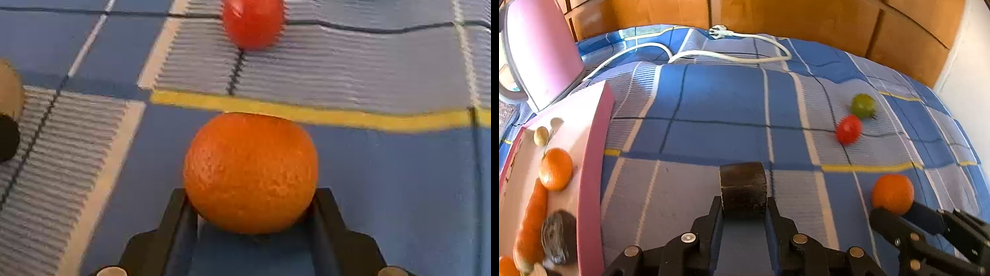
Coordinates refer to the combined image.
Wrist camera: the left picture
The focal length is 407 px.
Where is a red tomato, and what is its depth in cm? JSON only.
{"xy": [253, 12], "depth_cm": 15.4}
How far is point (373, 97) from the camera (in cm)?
14.7
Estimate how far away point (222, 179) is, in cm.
10.0
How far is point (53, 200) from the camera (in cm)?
13.3
